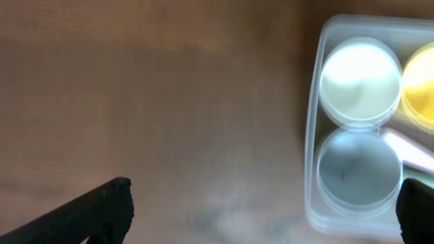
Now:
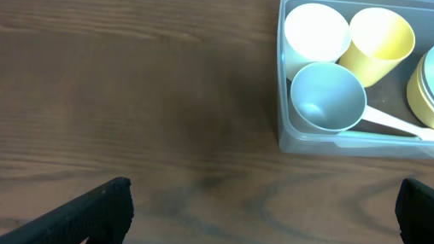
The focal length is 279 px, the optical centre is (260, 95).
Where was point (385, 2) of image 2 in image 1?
out of view
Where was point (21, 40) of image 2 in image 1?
[48, 51]
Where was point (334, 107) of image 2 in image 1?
[367, 155]
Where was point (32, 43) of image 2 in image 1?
[58, 54]
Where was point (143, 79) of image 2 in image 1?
[170, 100]
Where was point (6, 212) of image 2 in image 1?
hidden
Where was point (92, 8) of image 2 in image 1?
[110, 8]
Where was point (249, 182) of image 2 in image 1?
[271, 214]
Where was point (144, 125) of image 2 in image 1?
[174, 151]
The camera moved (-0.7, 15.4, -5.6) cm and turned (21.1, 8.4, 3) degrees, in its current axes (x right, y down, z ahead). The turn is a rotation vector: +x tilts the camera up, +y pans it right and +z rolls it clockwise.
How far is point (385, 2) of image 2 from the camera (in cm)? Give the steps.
In image 1: out of view, so can't triangulate
Depth by eye ≈ 33.6 cm
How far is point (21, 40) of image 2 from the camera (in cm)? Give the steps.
In image 1: (48, 51)
Lens distortion: small
With the camera's turn undone = (48, 51) rotated by (-21.1, -8.4, -3) degrees = (-30, 171)
Shift in y = 171 - 40 = 131 px
Pixels from centre = 171 - 95 = 76 px
Depth = (focal length × move down - pixels from centre × move ahead) / shift = (279 × 15.4 - 76 × (-5.6)) / 131 = (4296.6 - (-425.6)) / 131 = 4722.2 / 131 = 36.0 cm
